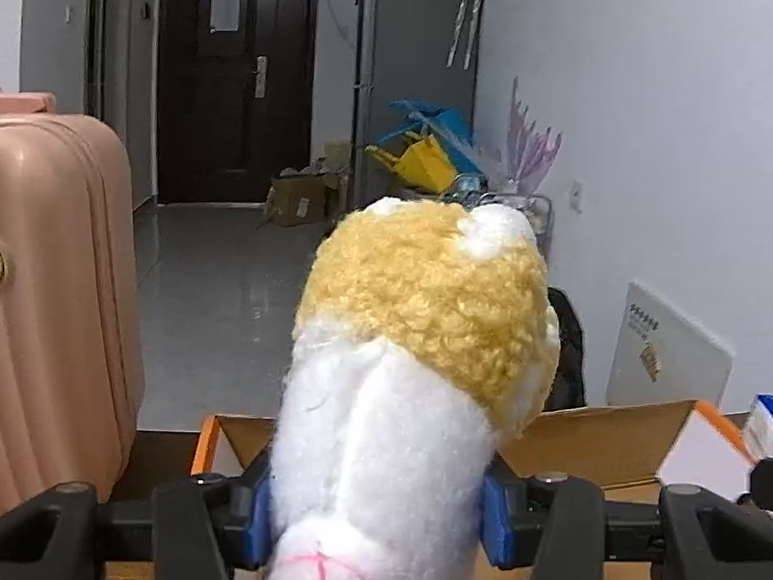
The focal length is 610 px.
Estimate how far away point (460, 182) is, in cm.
217.9
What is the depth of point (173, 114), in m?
4.25
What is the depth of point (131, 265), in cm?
37.6
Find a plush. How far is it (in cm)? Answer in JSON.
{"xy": [426, 338], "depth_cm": 11.9}
